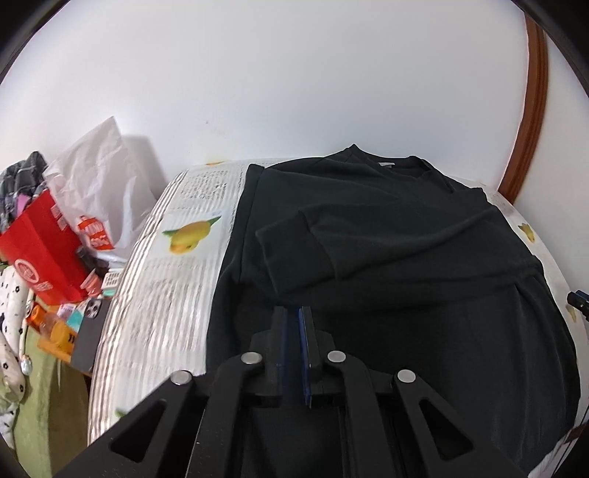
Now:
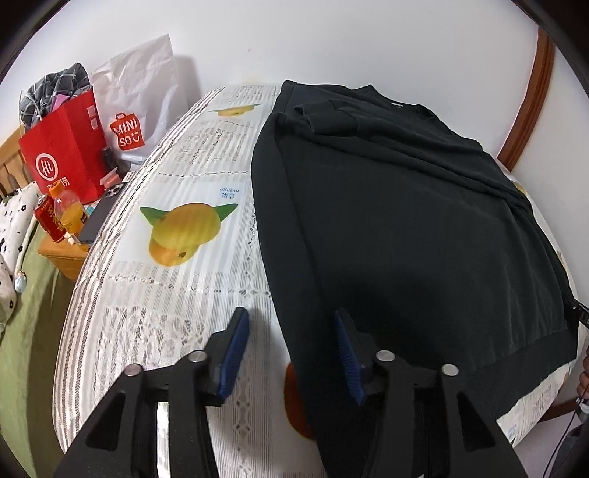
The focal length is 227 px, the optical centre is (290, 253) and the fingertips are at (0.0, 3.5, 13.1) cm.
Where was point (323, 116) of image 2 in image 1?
[288, 260]
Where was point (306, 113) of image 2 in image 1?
[266, 254]
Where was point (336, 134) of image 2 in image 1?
[308, 287]
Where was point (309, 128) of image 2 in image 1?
[271, 290]
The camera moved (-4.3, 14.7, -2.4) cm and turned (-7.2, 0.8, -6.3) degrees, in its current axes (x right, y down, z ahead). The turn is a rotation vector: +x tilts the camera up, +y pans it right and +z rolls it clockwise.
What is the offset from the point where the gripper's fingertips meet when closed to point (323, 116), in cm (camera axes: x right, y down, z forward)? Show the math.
Same point in image 1: (288, 260)
Lens distortion: too large to triangulate
Depth by eye ≈ 23.0 cm
Right of the camera ≈ 3.9 cm
Down from the camera ≈ -16.1 cm
From the fingertips = (right, down, depth) − fingertips = (3.9, -16.1, 23.0) − (0.0, 3.5, 13.1) = (3.9, -19.6, 9.9) cm
Between the fingers? no
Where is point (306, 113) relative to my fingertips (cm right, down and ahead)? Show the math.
Same point in image 1: (266, 254)
Lens distortion: too large to triangulate
Depth by eye ≈ 23.8 cm
Right of the camera ≈ 1.9 cm
Down from the camera ≈ -17.2 cm
From the fingertips = (right, down, depth) − fingertips = (1.9, -17.2, 23.8) − (0.0, 3.5, 13.1) = (1.9, -20.7, 10.7) cm
Between the fingers? no
